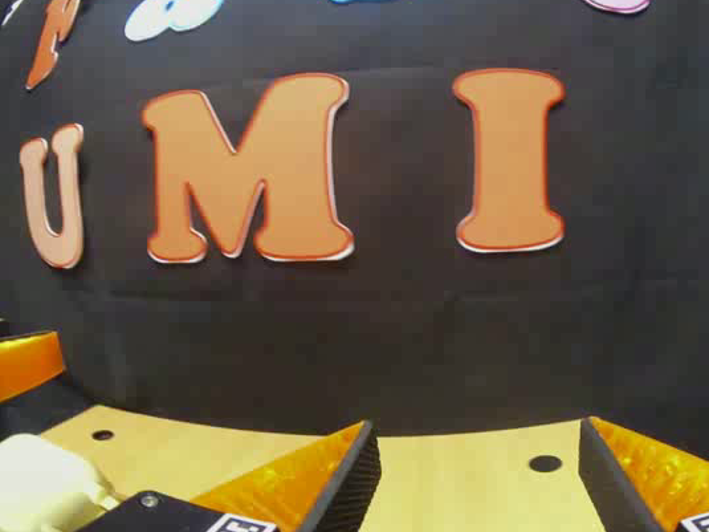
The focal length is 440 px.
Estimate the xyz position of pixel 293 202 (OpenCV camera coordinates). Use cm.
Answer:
(-9.3, -10.4, 62.3)

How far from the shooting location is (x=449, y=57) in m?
0.54

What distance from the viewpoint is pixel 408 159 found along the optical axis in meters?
0.59

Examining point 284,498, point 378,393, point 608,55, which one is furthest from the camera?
point 378,393

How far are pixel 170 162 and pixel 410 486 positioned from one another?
2.207 feet

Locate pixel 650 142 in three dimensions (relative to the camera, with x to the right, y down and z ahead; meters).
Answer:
(0.458, -0.223, 0.528)

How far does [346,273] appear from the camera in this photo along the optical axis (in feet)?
2.12

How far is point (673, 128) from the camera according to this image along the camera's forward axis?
1.685 ft

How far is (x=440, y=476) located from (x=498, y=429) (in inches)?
7.20

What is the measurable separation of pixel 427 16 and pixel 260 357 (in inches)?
26.53

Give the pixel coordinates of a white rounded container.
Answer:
(31, 488)

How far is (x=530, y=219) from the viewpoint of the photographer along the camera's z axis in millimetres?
587

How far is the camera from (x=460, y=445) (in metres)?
0.66

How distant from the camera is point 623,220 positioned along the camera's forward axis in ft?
1.86

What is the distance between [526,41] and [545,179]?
24.8 centimetres

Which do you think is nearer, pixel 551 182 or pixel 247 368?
pixel 551 182

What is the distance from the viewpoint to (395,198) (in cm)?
60.6

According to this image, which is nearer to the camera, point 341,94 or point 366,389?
point 341,94
